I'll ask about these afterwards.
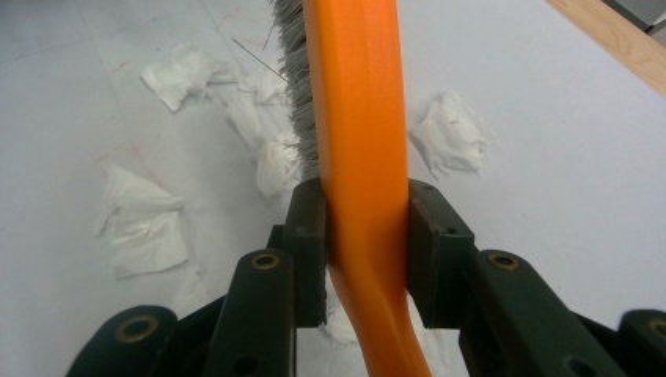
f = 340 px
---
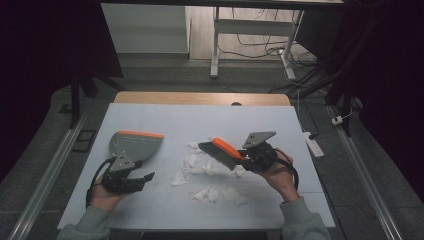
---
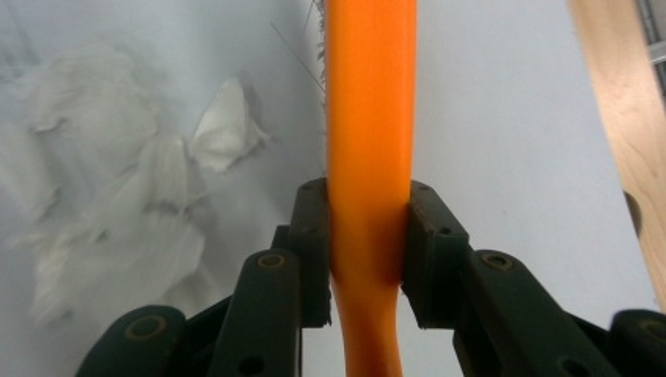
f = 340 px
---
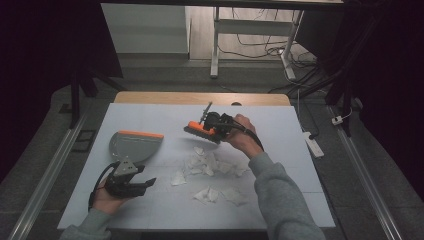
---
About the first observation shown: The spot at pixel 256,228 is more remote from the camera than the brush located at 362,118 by 12 centimeters.
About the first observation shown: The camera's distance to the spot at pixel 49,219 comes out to 20 centimeters.
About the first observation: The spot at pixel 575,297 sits 20 centimeters from the camera.
